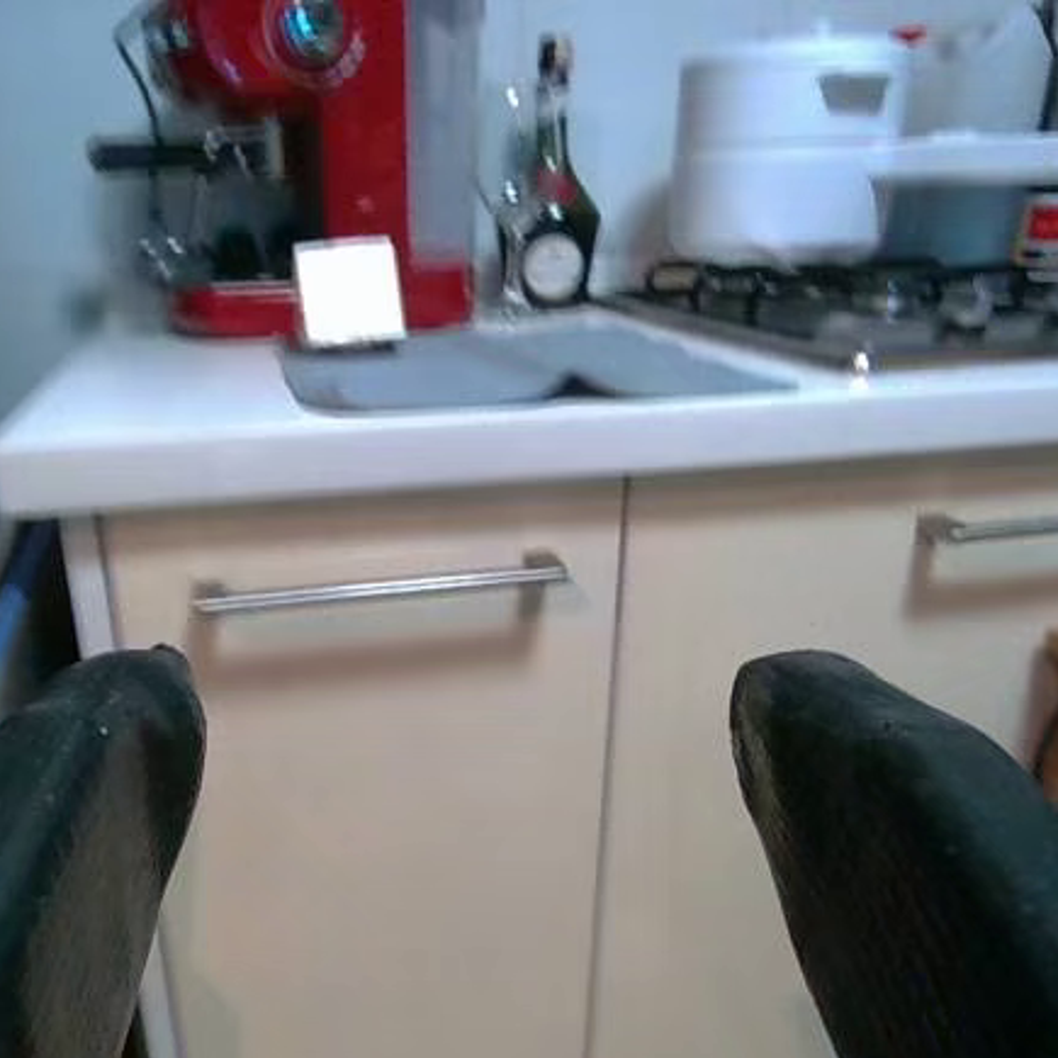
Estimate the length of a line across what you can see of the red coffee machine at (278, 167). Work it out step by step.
Physical span ≈ 32.6 cm
Opposite edges: (96, 167), (473, 167)
Span in pixels = 473 - 96 = 377 px
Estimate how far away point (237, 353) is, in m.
0.75
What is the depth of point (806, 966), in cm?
8.6
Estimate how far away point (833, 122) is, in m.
0.83
